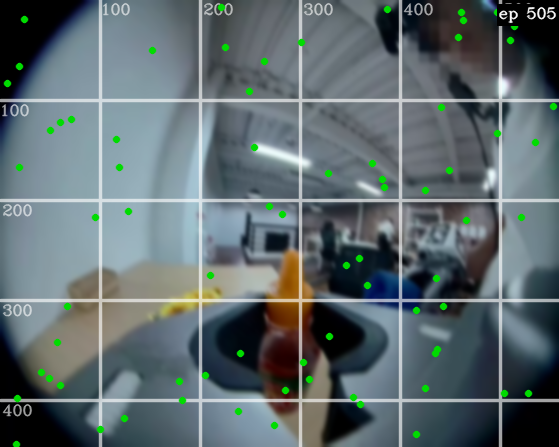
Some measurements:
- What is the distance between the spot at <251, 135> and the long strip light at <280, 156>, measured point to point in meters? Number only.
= 1.02
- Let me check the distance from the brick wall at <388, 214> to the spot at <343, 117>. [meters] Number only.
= 3.72
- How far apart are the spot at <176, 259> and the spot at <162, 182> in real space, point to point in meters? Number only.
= 0.70
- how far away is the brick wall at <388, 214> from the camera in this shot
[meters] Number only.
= 3.87
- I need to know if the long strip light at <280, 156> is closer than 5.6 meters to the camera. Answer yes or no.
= Yes.
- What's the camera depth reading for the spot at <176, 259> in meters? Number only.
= 1.01
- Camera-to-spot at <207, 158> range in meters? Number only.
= 2.47
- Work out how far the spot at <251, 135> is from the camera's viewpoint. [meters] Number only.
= 2.60
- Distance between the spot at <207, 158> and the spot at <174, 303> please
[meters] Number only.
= 3.09
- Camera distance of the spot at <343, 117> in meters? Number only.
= 1.70
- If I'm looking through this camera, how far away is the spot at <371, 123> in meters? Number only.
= 1.65
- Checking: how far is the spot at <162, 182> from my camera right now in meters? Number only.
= 0.91
